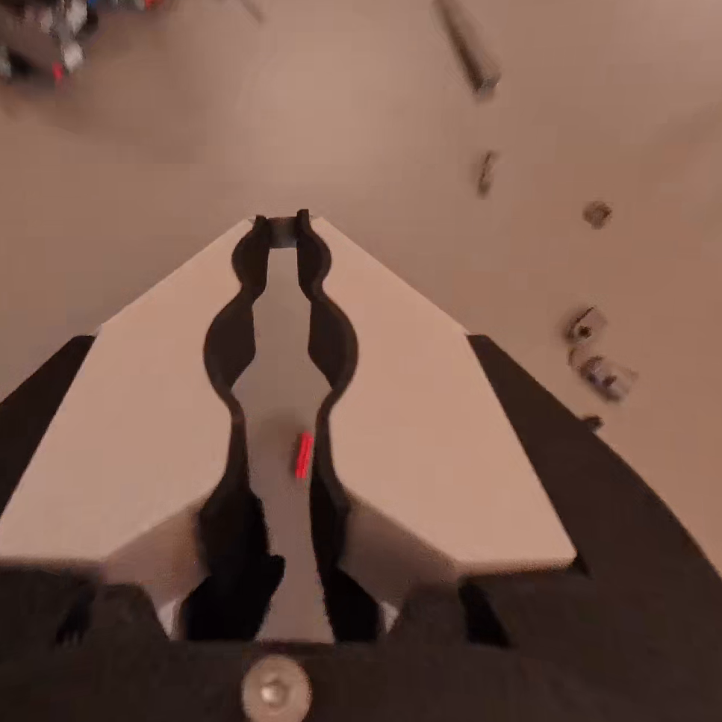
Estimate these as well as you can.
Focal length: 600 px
Which of these two is further from the camera: the spot at pixel (391, 42), the spot at pixel (50, 541)?
The spot at pixel (391, 42) sits farther back.
What's the range from the camera to the spot at pixel (596, 263)?
242 mm.
Which is nearer to us in this shot, the spot at pixel (657, 670) or the spot at pixel (284, 48)?
I'd say the spot at pixel (657, 670).
Tell me how far it is between the spot at pixel (572, 386) and the spot at pixel (50, 541).
Just about 204 mm.
Say the depth of the spot at pixel (521, 259).
Depth: 239 mm.
